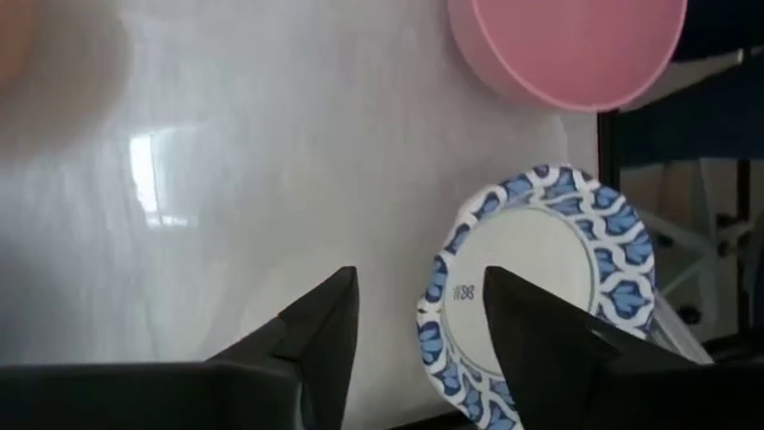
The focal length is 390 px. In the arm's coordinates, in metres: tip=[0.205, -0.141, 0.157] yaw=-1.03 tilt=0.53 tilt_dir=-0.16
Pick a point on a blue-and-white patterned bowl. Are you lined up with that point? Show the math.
Blue-and-white patterned bowl: at (547, 226)
Going straight down, the gripper lands at: (320, 259)
Offset right in the picture ≈ 0.171 m
Offset up in the picture ≈ 0.022 m
Picture right, in the arm's axes = (cos(yaw), sin(yaw)) = (cos(-1.03), sin(-1.03)) = (0.515, -0.857)
Picture up, in the arm's axes = (-sin(yaw), cos(yaw)) = (0.857, 0.515)
Move = offset right · picture right + offset up · picture up = 0.171 · (0.515, -0.857) + 0.022 · (0.857, 0.515) = (0.107, -0.135) m
Goal = tip + move = (0.205, -0.141) + (0.107, -0.135) = (0.312, -0.276) m
Distance to move = √(0.107² + (-0.135)²) = 0.172 m
Lined up (within 0.02 m)? 0.172 ≥ 0.02, so no
